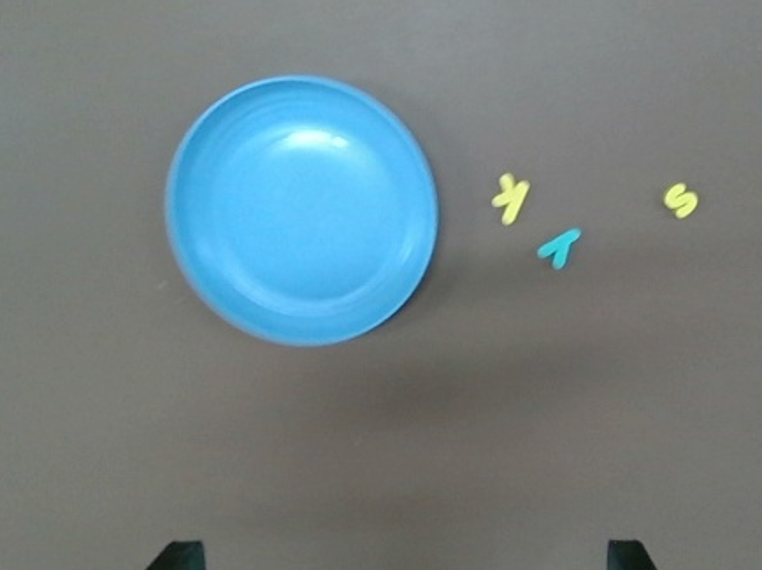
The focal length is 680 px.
How much is the width of the blue plate?
Answer:
Approximately 201 mm.
Please tell me the depth of the blue plate as seen from the camera.
Answer:
Maybe 517 mm.
